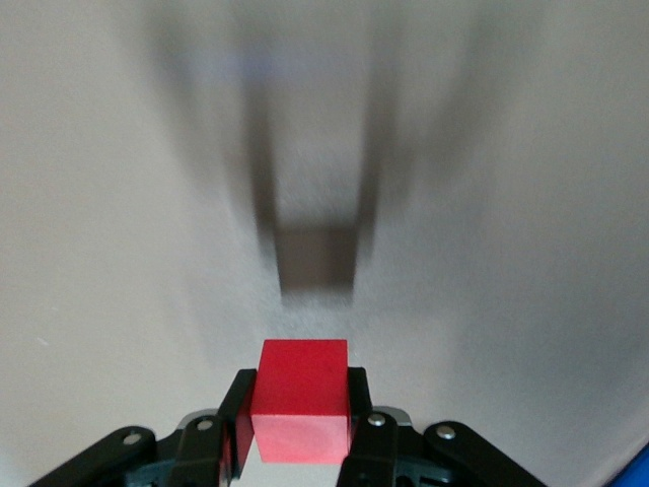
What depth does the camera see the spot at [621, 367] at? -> roughly 0.235 m
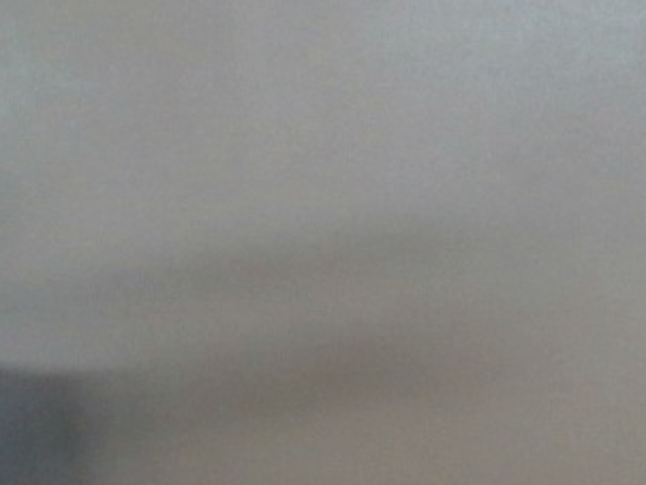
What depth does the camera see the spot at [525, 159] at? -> roughly 0.618 m
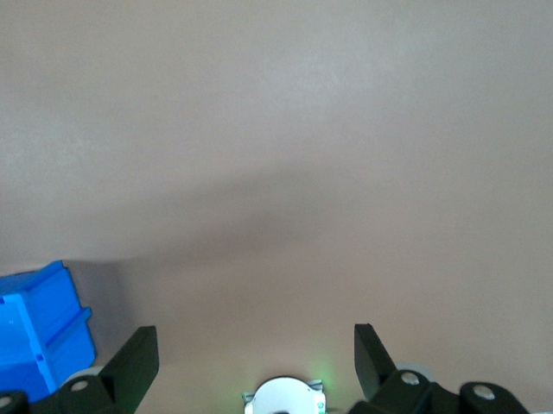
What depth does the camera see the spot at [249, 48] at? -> roughly 0.587 m
